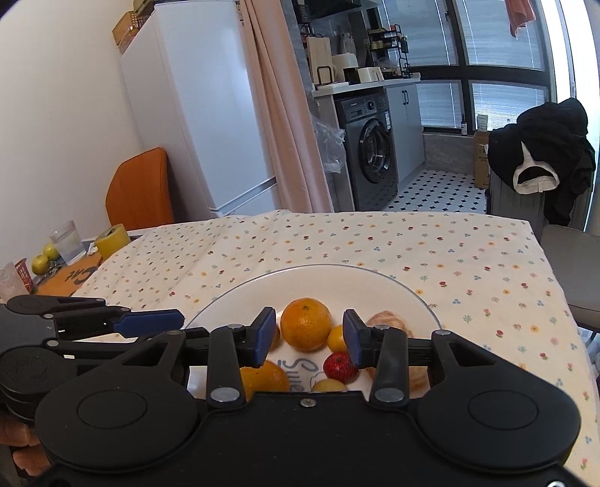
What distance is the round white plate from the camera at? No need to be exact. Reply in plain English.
Roughly 24 centimeters.
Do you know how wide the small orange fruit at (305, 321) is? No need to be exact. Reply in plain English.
Around 4 centimeters across.
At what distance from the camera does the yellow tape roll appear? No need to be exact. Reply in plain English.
Estimated at 48 centimeters.
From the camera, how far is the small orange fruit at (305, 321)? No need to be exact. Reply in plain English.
Roughly 20 centimeters from the viewpoint.
